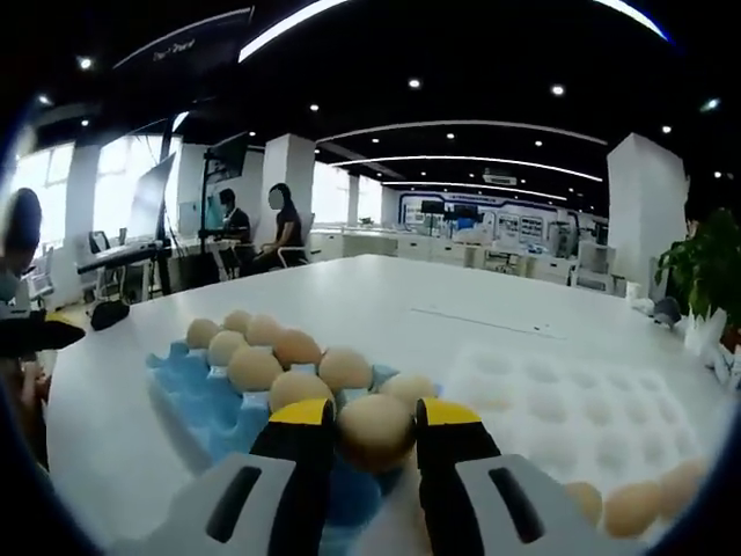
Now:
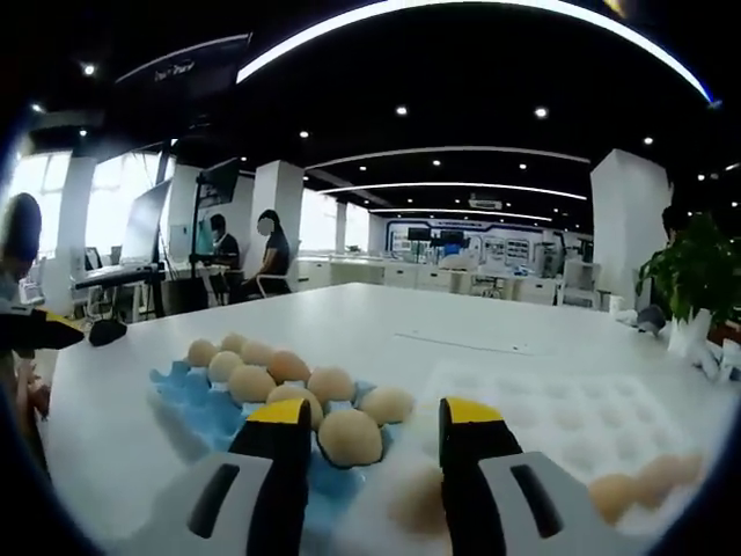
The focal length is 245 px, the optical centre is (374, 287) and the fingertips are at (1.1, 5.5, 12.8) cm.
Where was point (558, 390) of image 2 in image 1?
[584, 379]
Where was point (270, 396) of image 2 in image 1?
[275, 384]
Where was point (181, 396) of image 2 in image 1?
[178, 383]
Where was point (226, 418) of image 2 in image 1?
[226, 408]
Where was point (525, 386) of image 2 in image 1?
[550, 372]
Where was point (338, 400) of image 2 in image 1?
[353, 387]
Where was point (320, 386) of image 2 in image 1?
[332, 372]
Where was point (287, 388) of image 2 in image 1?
[296, 375]
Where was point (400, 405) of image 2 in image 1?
[423, 393]
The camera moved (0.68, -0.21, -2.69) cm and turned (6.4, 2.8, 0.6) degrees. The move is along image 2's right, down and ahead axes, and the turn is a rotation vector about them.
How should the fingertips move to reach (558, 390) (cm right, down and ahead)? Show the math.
Same point in image 1: (584, 379)
Lens distortion: too large to triangulate
Estimated depth: about 19.0 cm
Right of the camera: about 19.8 cm
Down from the camera: about 11.1 cm
Offset = (right, down, depth) - fingertips = (19.8, 11.1, 19.0) - (1.1, 5.5, 12.8) = (18.7, 5.6, 6.2) cm
Between the fingers? no
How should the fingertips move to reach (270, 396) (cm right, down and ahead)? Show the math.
Same point in image 1: (275, 384)
Lens distortion: too large to triangulate
Estimated depth: about 15.1 cm
Right of the camera: about -7.4 cm
Down from the camera: about 7.8 cm
Offset = (right, down, depth) - fingertips = (-7.4, 7.8, 15.1) - (1.1, 5.5, 12.8) = (-8.5, 2.3, 2.3) cm
Between the fingers? no
